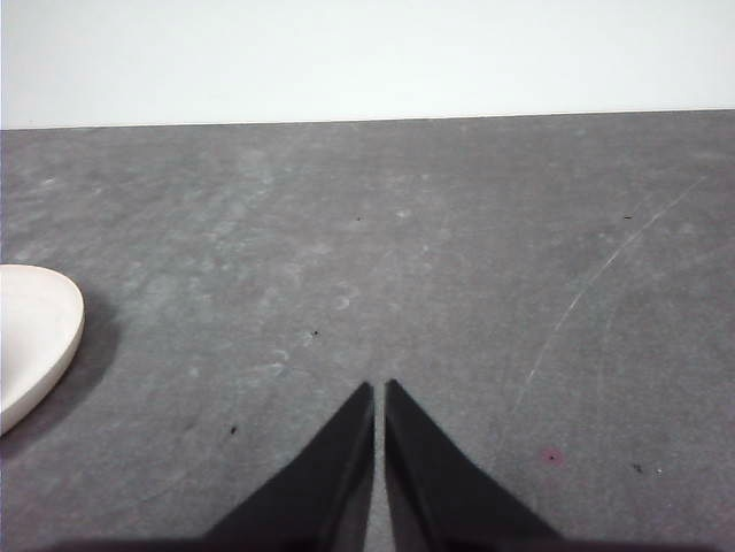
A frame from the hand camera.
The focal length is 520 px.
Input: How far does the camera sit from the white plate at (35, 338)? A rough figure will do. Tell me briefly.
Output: The white plate at (35, 338) appears at a camera distance of 32 centimeters.
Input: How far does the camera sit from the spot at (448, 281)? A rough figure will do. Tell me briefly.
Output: The spot at (448, 281) appears at a camera distance of 37 centimeters.
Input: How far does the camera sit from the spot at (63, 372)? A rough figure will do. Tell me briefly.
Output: The spot at (63, 372) appears at a camera distance of 31 centimeters.
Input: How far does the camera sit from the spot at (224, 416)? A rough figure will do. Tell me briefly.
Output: The spot at (224, 416) appears at a camera distance of 28 centimeters.
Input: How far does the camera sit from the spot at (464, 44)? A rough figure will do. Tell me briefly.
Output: The spot at (464, 44) appears at a camera distance of 65 centimeters.
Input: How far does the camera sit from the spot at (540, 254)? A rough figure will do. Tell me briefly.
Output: The spot at (540, 254) appears at a camera distance of 40 centimeters.
